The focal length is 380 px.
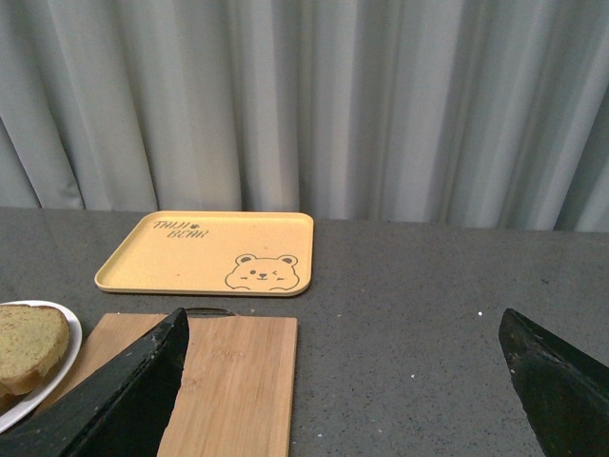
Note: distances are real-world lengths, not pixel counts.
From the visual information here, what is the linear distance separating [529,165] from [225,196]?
548 mm

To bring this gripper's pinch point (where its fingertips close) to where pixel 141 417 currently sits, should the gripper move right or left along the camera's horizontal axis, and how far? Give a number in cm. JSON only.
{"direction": "left", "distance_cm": 4.1}

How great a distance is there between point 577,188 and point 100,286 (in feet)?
2.599

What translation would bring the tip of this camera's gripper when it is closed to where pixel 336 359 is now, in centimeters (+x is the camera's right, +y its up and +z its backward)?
(2.7, -11.8, -32.2)

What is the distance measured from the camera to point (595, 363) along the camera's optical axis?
77 mm

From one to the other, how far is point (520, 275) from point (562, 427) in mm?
549

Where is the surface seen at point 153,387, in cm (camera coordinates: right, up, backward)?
(-3.2, -3.3, -8.0)

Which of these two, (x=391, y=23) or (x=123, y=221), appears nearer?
(x=391, y=23)

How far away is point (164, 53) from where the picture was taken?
22.76 inches

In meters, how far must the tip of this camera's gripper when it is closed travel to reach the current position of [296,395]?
0.317

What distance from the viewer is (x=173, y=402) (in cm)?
9.0

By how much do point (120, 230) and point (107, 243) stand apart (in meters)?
0.044

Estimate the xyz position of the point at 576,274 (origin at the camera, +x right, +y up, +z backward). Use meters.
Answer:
(0.402, -0.062, -0.557)

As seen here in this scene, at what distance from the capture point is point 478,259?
596 millimetres

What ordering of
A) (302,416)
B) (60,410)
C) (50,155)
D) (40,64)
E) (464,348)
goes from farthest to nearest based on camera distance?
(50,155) > (40,64) > (464,348) > (302,416) > (60,410)

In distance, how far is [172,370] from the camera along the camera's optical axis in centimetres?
8.8

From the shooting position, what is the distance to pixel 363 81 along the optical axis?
59.5 centimetres

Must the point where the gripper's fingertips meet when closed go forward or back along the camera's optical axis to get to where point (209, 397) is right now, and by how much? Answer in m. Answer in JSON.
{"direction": "forward", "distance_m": 0.265}

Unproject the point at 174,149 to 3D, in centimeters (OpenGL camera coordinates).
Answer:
(-23.0, 14.9, -66.8)

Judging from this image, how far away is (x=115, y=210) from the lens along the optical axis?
0.748 meters

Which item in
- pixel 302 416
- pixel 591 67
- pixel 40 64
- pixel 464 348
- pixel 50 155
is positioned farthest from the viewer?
pixel 50 155

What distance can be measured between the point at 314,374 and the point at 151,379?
35.1 centimetres

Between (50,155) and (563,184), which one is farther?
(50,155)

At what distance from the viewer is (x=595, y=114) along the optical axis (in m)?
0.586

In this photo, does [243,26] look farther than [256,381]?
Yes

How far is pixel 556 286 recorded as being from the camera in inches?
21.07

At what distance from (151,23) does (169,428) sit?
54.9 cm
